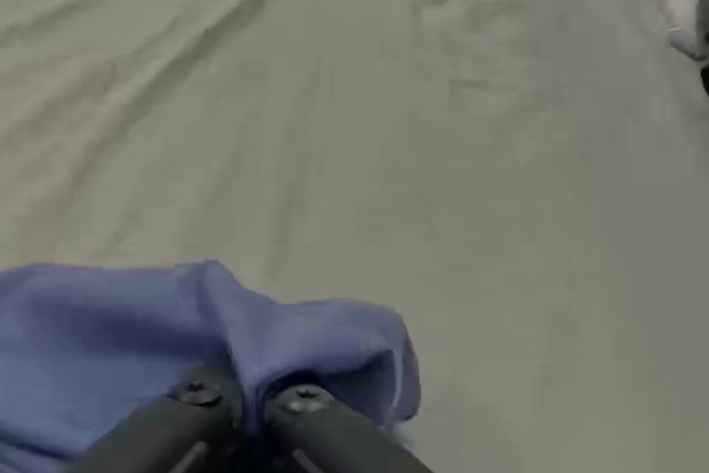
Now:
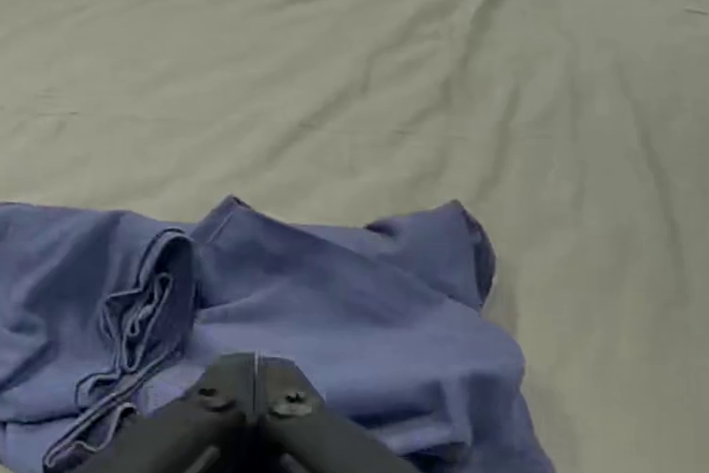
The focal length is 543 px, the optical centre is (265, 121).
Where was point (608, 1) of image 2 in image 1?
[347, 57]
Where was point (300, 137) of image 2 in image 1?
out of view
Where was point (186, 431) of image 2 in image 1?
on the gripper
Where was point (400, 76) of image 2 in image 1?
[20, 173]
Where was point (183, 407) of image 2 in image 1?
on the gripper
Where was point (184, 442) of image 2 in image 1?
on the gripper
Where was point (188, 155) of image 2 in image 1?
out of view
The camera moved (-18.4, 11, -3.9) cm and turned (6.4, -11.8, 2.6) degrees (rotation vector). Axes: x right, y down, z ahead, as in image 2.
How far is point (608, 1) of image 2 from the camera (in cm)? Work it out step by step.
Match in image 1: (347, 57)
Lens distortion: too large to triangulate
Estimated depth ~ 46.4 cm
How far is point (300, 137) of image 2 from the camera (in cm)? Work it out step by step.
Match in image 1: out of view, so can't triangulate
Estimated depth ~ 34.4 cm
